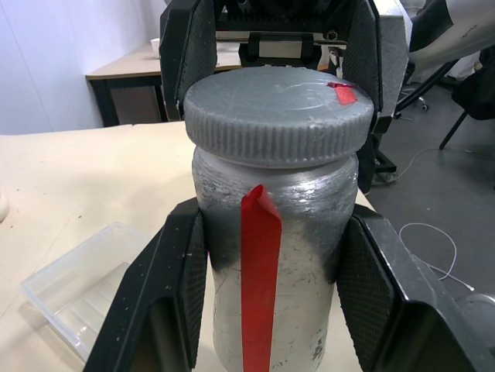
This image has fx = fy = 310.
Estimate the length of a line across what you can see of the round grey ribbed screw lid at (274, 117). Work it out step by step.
Actual size ≈ 4.3 cm
Endpoints: (185, 117), (371, 117)
Size in pixels = 371 − 185 = 186 px
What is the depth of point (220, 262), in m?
0.085
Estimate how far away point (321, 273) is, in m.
0.081
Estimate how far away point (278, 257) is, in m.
0.074
